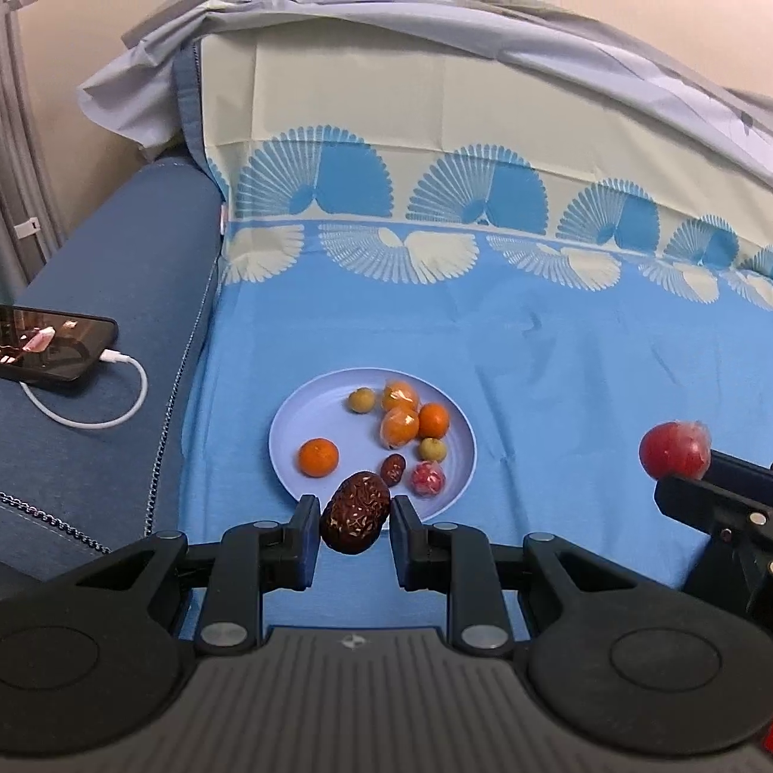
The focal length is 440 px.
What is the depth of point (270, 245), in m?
0.69
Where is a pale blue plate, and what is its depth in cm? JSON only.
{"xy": [305, 418], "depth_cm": 45.2}
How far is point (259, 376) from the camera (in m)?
0.50
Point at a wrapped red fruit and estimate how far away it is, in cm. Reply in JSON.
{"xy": [428, 478], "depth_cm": 38.6}
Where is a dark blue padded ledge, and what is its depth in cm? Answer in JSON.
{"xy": [90, 453], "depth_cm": 26.8}
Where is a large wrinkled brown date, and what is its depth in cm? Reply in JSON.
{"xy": [356, 520], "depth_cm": 12.9}
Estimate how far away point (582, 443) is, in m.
0.45
